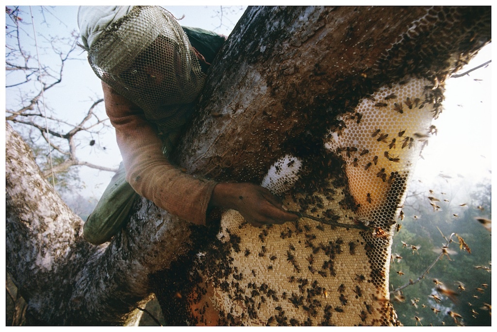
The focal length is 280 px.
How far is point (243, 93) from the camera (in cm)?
56.0
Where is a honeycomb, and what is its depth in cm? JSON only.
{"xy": [315, 247], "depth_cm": 60.0}
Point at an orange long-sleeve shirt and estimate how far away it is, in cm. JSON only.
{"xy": [154, 164], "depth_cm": 66.5}
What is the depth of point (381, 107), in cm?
48.6
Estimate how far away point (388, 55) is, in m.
0.452
